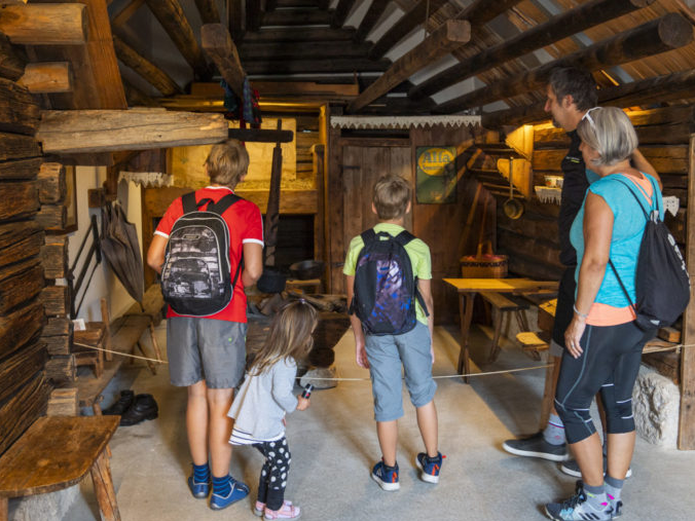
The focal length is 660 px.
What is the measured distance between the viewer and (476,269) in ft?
21.9

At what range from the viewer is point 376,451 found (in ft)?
14.3

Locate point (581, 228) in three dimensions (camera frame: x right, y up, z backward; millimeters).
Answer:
(1141, 157, -3206)

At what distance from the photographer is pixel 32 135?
3.38 metres

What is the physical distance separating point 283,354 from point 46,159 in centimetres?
168

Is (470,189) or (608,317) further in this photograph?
(470,189)

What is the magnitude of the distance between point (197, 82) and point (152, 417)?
4480 mm

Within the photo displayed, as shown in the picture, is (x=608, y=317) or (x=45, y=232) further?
(x=45, y=232)

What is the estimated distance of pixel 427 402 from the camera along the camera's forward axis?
146 inches

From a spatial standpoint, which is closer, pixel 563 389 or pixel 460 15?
pixel 563 389

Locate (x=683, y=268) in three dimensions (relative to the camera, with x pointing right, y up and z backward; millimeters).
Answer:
(1569, -37, -3078)

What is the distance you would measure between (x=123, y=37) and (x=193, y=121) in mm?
3091

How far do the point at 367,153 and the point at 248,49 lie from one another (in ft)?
6.50

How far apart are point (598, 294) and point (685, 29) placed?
1.33 m

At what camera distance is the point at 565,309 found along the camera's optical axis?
12.2ft

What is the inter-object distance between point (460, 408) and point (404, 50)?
16.1ft

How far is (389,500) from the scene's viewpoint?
12.1 ft

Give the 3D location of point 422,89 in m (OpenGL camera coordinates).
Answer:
(0.80, 1.82, -6.96)

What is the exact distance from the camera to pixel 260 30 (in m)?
8.01

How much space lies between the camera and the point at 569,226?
3.74 metres

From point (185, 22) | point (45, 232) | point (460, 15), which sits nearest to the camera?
point (45, 232)

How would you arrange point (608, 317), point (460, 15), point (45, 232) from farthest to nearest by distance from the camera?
1. point (460, 15)
2. point (45, 232)
3. point (608, 317)

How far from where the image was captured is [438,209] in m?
7.79
